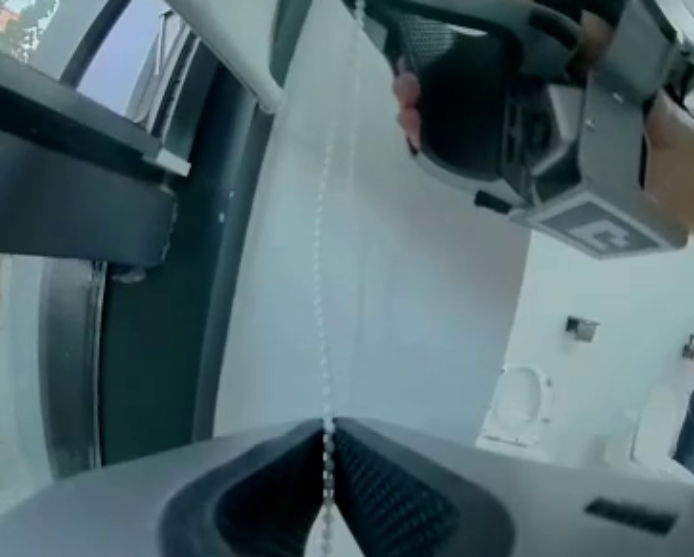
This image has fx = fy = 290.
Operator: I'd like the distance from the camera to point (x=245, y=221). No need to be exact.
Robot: 0.23 metres
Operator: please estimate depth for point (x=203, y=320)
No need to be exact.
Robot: 0.21 metres
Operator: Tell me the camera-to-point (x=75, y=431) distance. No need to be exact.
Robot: 0.23 metres
